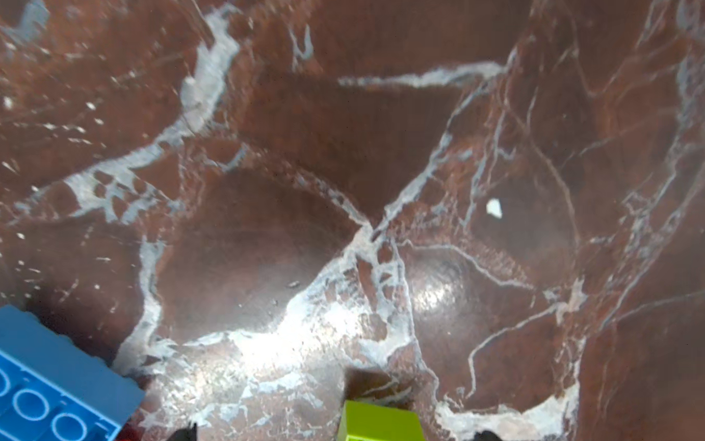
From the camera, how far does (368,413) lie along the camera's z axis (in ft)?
0.472

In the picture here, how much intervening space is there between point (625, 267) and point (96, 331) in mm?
219

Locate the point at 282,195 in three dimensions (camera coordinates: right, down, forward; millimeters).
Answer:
(-27, -8, 134)

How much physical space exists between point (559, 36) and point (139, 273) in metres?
0.175

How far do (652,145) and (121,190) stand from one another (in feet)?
0.650

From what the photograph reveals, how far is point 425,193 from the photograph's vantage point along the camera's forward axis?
0.137 meters

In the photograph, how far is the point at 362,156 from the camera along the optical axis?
0.435 ft

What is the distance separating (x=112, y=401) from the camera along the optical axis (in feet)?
0.420

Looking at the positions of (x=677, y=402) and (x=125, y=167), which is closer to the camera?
(x=125, y=167)

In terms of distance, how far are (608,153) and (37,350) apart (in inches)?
8.86

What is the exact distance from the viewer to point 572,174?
13.9 centimetres

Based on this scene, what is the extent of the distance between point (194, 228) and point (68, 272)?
56 millimetres

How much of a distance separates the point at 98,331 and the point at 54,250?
0.116 feet

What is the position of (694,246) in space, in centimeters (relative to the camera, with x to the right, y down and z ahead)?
(13.3, 1.0, 14.8)

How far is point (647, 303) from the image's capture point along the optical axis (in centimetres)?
15.1

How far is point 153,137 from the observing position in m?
0.126

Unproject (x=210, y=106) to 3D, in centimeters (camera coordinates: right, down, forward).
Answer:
(-5.2, -3.8, 12.6)

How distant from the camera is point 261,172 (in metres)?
0.131

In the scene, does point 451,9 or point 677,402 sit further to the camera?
point 677,402

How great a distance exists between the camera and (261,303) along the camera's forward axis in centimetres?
14.1

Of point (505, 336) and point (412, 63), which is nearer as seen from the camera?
point (412, 63)
